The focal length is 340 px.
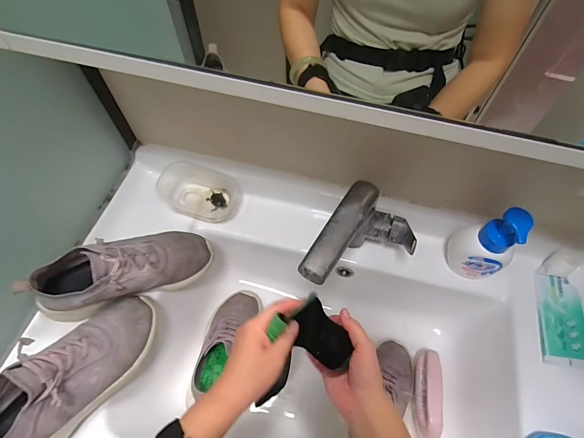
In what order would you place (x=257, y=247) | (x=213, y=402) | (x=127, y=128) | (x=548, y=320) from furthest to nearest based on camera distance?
1. (x=257, y=247)
2. (x=127, y=128)
3. (x=548, y=320)
4. (x=213, y=402)

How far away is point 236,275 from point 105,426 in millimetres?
295

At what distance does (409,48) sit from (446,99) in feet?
0.40

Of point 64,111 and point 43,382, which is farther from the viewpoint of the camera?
point 64,111

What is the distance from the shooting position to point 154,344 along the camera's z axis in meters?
0.52

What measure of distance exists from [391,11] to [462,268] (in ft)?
1.45

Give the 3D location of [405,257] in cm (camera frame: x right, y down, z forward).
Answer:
(19.7, 6.7, 56.9)

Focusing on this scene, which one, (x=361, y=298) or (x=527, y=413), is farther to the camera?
(x=361, y=298)

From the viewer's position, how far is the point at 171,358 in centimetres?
53.5

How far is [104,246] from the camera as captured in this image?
1.530ft

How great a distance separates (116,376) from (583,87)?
3.046 ft

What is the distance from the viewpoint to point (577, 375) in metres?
0.44

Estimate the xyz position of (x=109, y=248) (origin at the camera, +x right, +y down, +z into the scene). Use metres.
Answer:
(-0.242, 0.039, 0.469)

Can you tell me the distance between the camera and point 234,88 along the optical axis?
56.4cm

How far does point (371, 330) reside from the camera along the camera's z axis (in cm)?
64.3

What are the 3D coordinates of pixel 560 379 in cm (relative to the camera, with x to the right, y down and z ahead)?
(38.2, 22.8, 45.0)

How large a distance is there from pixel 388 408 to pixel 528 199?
0.41m

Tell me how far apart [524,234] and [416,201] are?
17.5 centimetres

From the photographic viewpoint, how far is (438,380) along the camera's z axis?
1.710 feet

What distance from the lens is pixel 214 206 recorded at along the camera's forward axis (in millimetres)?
595

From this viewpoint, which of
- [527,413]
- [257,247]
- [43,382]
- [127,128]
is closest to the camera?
[43,382]

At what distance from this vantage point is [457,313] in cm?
56.0

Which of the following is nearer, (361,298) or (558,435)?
(558,435)
